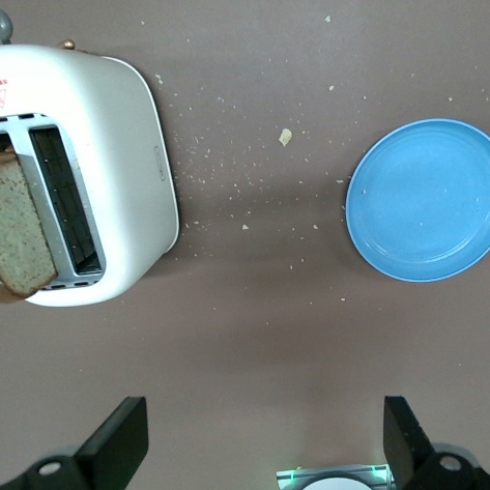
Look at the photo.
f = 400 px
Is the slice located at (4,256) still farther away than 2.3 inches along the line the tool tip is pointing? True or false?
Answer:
true
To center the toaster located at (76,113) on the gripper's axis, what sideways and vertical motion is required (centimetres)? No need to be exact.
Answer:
Aligning the claw with the toaster located at (76,113) in the gripper frame takes 16 centimetres to the left and 16 centimetres up.
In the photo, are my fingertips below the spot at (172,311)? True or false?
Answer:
True.
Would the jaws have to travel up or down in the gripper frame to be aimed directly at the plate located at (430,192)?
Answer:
To aim directly at the plate located at (430,192), the end effector must shift, in its own frame, up.
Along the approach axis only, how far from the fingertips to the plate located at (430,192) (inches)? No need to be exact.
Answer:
That'd be 13 inches.
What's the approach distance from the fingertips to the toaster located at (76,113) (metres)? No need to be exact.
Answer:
Close to 0.16 metres.
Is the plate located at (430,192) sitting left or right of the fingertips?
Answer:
From what I can see, right.
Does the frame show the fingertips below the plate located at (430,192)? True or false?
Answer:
True.
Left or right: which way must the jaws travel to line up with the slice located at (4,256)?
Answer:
From what I can see, left.
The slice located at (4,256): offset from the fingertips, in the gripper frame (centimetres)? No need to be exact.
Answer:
Measured from the fingertips in the gripper frame, the slice located at (4,256) lies 21 centimetres to the left, 5 centimetres up and 14 centimetres forward.
